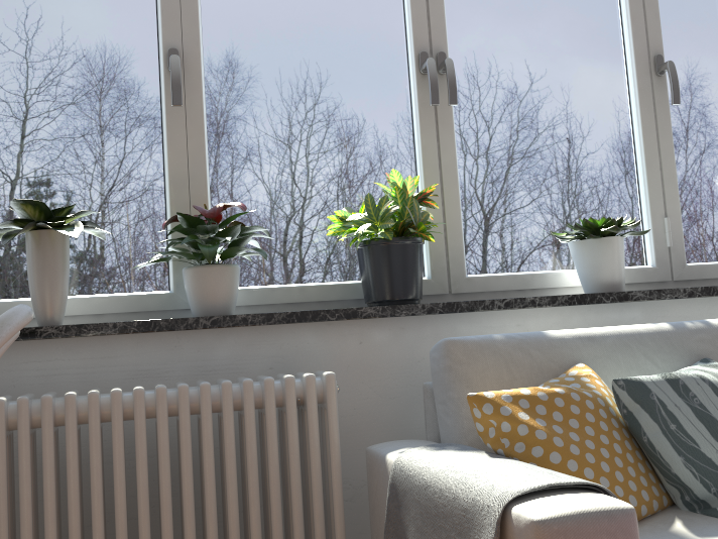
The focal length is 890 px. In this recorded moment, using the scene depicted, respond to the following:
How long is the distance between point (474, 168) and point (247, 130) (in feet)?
2.35

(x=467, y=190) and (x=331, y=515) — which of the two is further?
(x=467, y=190)

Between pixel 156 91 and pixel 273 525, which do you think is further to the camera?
pixel 156 91

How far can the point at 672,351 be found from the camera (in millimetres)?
2207

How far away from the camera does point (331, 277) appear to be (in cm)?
264

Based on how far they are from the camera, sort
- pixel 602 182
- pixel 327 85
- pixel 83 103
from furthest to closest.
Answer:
1. pixel 602 182
2. pixel 327 85
3. pixel 83 103

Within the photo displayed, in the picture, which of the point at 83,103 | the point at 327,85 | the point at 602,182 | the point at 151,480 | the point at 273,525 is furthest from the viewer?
the point at 602,182

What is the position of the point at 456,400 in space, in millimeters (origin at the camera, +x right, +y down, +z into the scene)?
(226, 302, 2085)

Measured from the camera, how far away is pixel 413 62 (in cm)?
273

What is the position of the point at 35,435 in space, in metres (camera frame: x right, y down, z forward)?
(-0.75, 0.38, 2.08)

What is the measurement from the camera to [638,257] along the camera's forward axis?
2.90 m

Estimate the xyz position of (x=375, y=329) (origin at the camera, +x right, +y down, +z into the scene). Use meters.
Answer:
(0.04, 0.16, 2.40)

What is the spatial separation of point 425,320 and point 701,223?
1.13 m

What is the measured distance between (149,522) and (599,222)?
152 cm

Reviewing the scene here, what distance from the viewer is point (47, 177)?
8.10ft

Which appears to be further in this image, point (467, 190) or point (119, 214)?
point (467, 190)

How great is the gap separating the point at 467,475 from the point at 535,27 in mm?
1793

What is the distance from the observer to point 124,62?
100 inches

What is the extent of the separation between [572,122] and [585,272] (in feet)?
1.76

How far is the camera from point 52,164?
8.12 ft

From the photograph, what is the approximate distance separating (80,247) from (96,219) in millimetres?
90

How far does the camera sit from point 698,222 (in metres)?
2.97

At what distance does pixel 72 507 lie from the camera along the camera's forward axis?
197cm
